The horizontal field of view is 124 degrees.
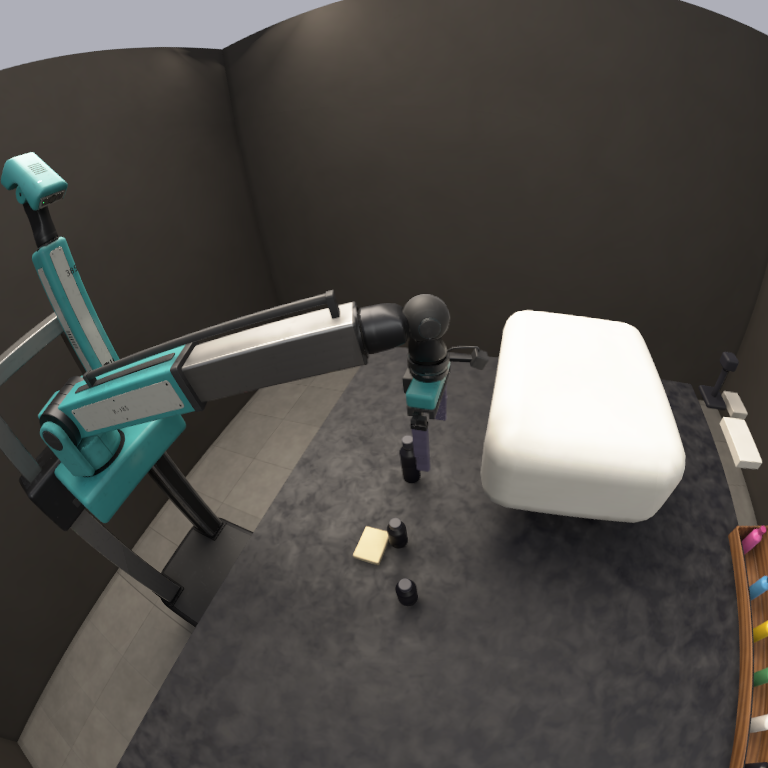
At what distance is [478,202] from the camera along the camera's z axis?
170.0cm

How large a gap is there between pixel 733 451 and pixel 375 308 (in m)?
1.183

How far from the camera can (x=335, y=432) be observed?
1.012m

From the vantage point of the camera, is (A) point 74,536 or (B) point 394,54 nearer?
(A) point 74,536

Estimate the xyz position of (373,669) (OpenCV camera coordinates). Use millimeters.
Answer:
(-19, 523, 504)

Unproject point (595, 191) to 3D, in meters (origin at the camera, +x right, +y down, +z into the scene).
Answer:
(1.086, -0.989, 1.414)

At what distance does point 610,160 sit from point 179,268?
93.41 inches

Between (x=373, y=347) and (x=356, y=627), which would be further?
(x=356, y=627)

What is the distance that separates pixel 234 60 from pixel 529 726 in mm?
3114

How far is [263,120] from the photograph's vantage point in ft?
5.636

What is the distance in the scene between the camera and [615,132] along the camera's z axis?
1.173 meters

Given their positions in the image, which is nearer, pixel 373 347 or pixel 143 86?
pixel 373 347

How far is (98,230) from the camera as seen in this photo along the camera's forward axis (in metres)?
1.175

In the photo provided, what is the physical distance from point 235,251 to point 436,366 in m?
2.057

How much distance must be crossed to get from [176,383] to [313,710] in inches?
24.86

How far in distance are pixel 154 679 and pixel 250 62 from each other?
3362mm

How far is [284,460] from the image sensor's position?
6.453 ft

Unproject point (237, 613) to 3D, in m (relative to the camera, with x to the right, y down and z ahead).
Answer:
(-0.313, 0.490, 0.604)

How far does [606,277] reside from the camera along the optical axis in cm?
167.1

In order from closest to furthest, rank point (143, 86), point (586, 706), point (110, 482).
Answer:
1. point (586, 706)
2. point (110, 482)
3. point (143, 86)

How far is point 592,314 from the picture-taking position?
1.839 meters

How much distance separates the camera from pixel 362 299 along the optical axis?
2.365m

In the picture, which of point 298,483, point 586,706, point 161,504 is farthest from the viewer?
point 161,504
